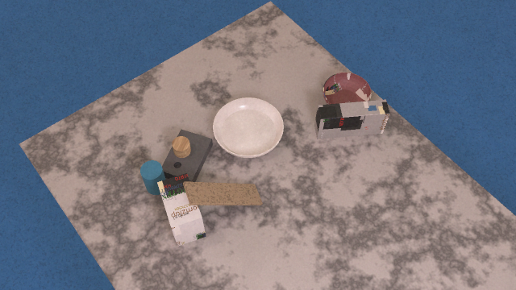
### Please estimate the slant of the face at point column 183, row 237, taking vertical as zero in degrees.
About 0 degrees

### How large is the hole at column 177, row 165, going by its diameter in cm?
About 1.3 cm

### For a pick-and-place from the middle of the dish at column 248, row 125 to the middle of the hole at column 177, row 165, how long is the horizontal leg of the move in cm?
About 14.8 cm

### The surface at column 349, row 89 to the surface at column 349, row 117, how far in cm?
About 12.8 cm

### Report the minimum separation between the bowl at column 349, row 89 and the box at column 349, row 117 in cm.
About 0.7 cm

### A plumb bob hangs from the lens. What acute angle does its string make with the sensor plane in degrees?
About 58 degrees

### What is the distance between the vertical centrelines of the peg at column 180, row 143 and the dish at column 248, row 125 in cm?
About 12.8 cm

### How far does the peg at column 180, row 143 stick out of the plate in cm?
About 2.4 cm

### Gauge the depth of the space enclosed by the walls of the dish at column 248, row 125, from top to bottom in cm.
About 1.9 cm

